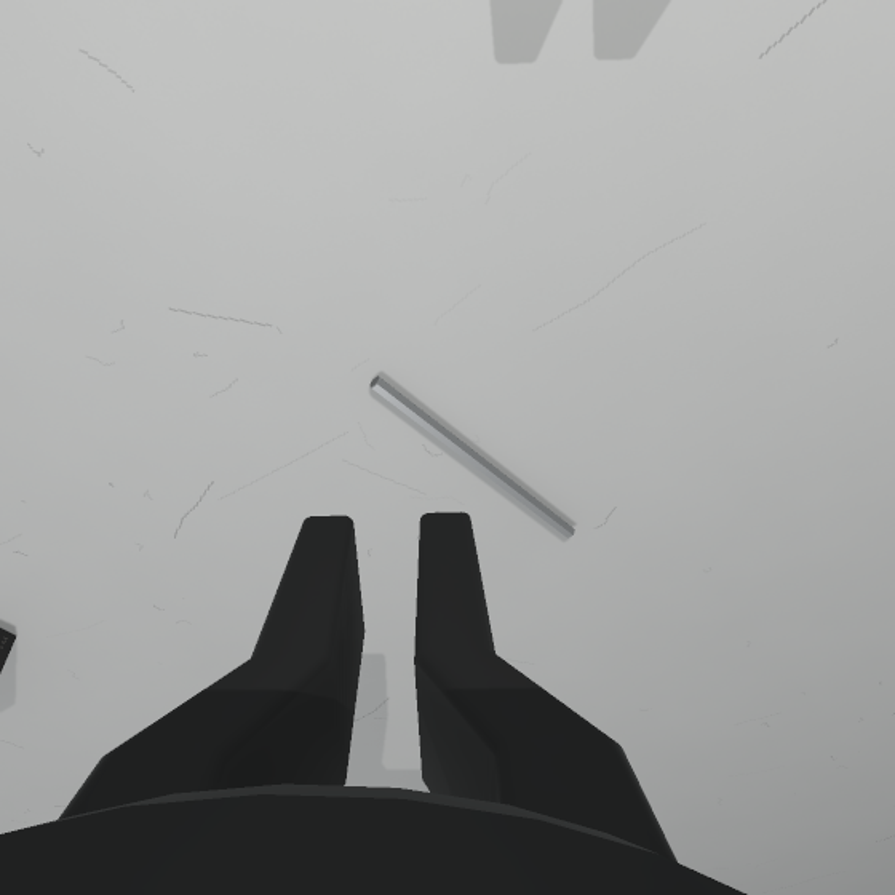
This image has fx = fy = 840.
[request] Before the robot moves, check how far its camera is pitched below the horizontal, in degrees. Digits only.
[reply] 48
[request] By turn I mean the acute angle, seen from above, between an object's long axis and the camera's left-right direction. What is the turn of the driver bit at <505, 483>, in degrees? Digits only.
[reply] 46
